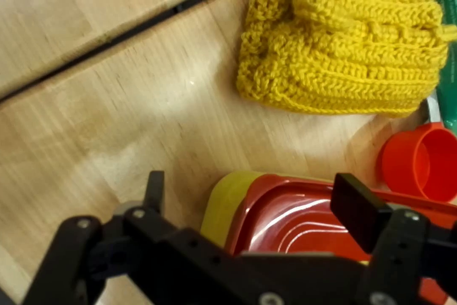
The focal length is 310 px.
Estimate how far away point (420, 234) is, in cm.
10.2
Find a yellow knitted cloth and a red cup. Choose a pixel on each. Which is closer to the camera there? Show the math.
Yellow knitted cloth: at (346, 63), depth ≈ 21.4 cm
Red cup: at (422, 163), depth ≈ 31.7 cm
Comparison: 21.4 < 31.7
Closer to the camera: yellow knitted cloth
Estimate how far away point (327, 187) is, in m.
0.19
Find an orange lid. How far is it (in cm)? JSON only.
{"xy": [295, 216], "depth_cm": 18.4}
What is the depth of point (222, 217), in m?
0.21
